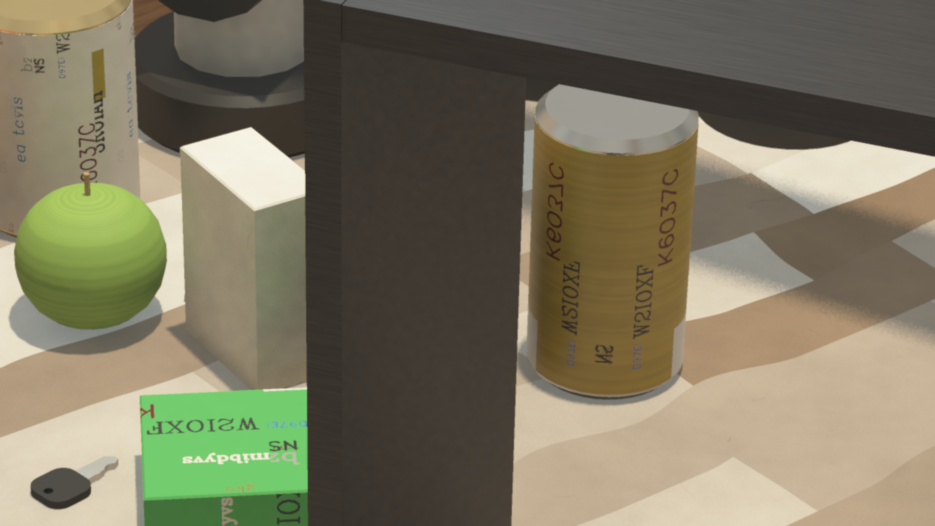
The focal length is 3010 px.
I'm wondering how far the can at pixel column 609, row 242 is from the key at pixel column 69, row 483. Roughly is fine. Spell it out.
twenty-three centimetres
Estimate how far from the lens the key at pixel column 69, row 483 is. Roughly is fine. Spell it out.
one hundred eighteen centimetres
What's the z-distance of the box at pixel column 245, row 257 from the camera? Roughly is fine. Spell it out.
one hundred twenty-two centimetres
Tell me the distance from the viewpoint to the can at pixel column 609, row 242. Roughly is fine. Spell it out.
one hundred twenty centimetres
